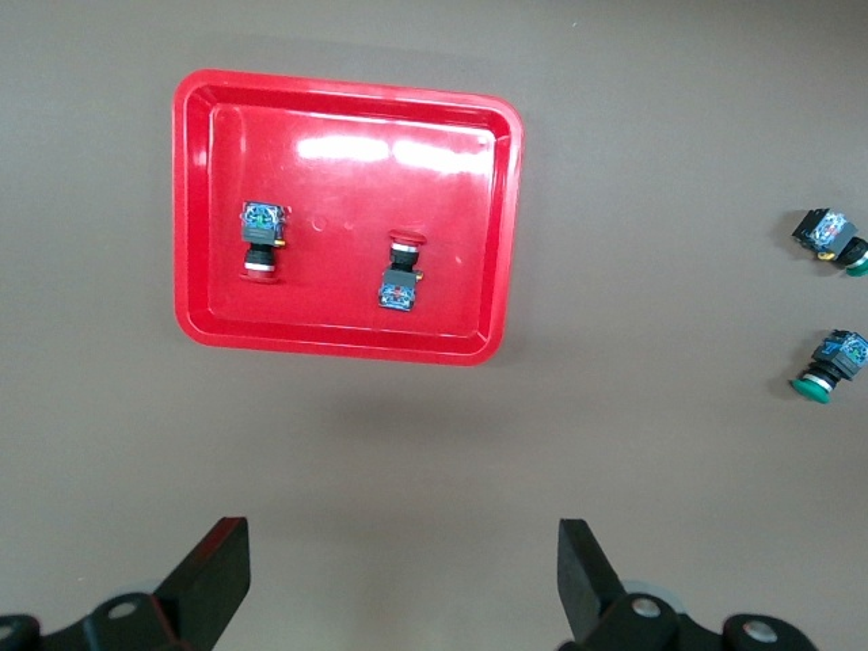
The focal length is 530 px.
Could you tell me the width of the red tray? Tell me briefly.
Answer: The span of the red tray from edge to edge is 331 mm.
